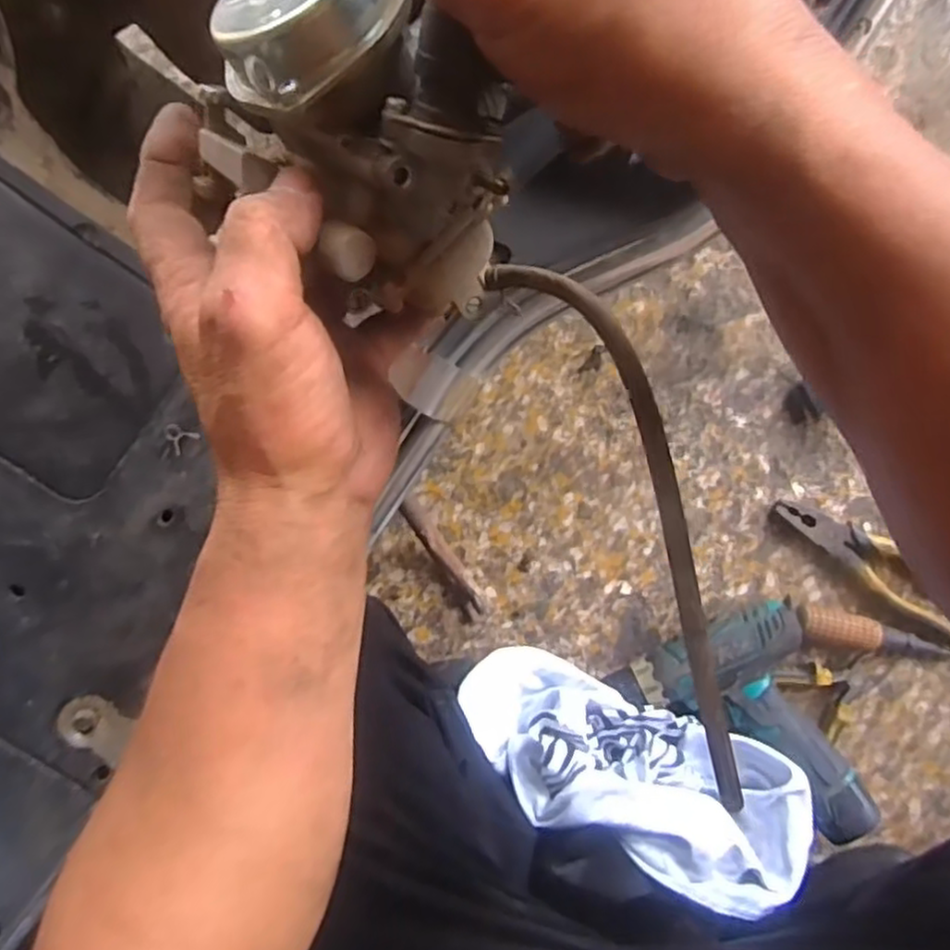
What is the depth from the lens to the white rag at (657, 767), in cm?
59.2
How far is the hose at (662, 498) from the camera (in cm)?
26.2
